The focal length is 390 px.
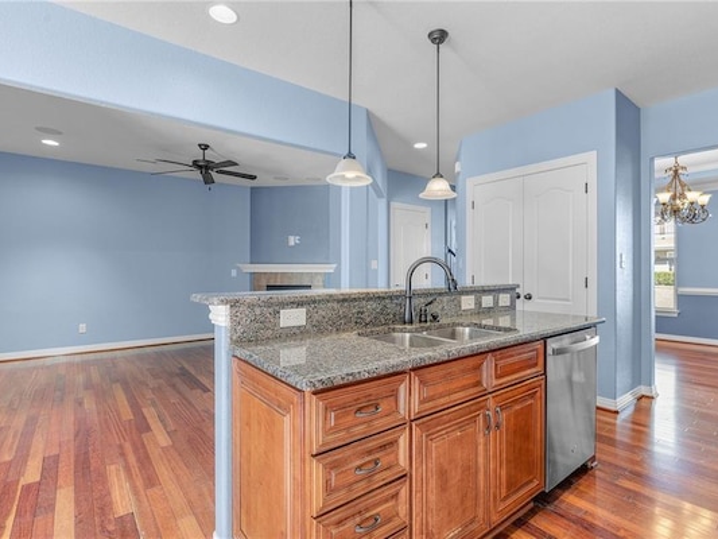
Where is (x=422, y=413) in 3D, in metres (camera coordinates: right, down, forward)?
(0.23, 0.52, 1.39)

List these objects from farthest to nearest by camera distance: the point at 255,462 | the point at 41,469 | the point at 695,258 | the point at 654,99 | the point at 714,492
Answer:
the point at 695,258
the point at 654,99
the point at 41,469
the point at 714,492
the point at 255,462

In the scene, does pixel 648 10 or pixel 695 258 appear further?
pixel 695 258

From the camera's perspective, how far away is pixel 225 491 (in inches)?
64.2

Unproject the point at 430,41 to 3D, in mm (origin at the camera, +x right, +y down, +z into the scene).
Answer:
(497, -1571, 2647)

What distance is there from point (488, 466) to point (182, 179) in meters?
5.87

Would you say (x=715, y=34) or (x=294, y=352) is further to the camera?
(x=715, y=34)

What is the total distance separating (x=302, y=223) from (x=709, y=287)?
6.27 meters

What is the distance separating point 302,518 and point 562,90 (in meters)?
3.72

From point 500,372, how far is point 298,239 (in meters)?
5.13

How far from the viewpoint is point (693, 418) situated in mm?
2931

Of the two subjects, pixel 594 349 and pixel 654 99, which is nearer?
pixel 594 349

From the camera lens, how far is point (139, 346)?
5.73m

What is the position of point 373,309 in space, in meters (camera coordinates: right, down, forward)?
(0.08, 0.21, 2.03)

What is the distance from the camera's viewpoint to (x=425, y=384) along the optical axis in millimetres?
1400

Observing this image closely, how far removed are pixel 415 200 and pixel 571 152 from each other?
3.34 m

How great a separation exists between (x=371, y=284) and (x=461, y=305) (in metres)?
2.41

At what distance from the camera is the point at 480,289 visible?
2630 mm

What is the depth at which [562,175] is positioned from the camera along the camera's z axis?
3591mm

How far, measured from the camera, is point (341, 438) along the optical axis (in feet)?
3.93

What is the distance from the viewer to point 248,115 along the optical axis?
10.3 feet

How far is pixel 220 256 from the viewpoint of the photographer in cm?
641

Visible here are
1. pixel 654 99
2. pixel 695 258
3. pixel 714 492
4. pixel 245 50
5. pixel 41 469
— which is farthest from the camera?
pixel 695 258
